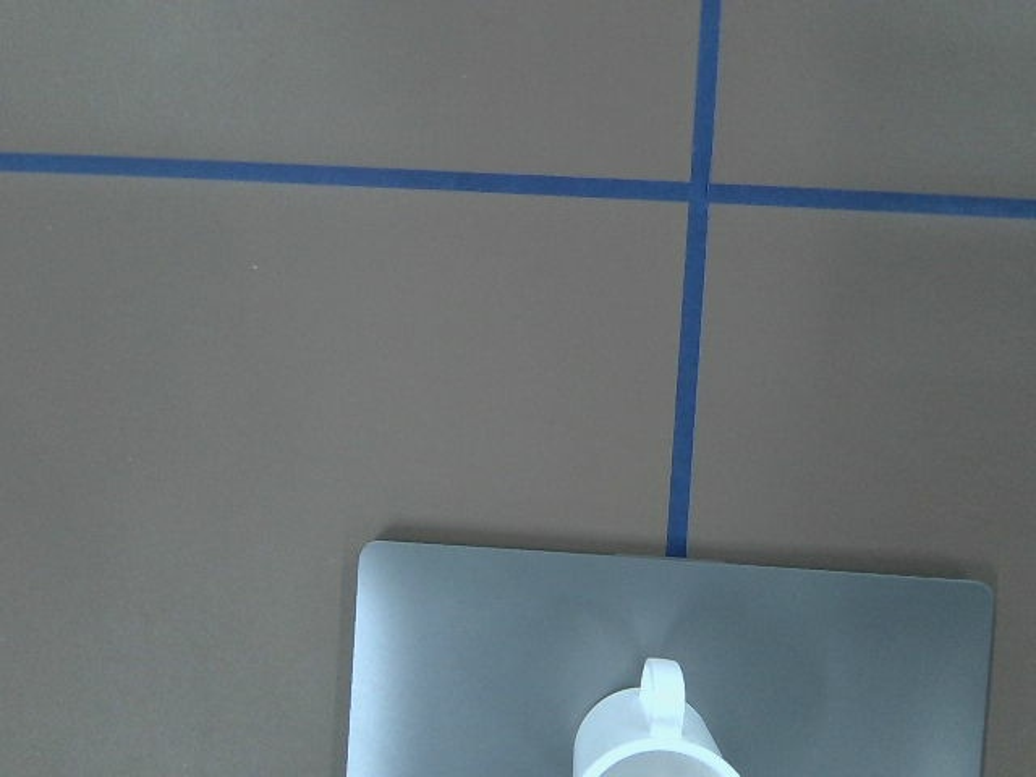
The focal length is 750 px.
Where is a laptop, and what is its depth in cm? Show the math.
Location: (471, 664)
Edge pixels: (353, 657), (988, 696)
Span in pixels = √((988 - 353)² + (696 - 657)²) = 636 px
Real span ≈ 30.8 cm
Depth = focal length × real span / span in pixels = 750 × 30.8 / 636 = 36.3 cm
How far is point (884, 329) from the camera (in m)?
0.37
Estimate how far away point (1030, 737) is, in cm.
36.7
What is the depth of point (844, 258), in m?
0.37
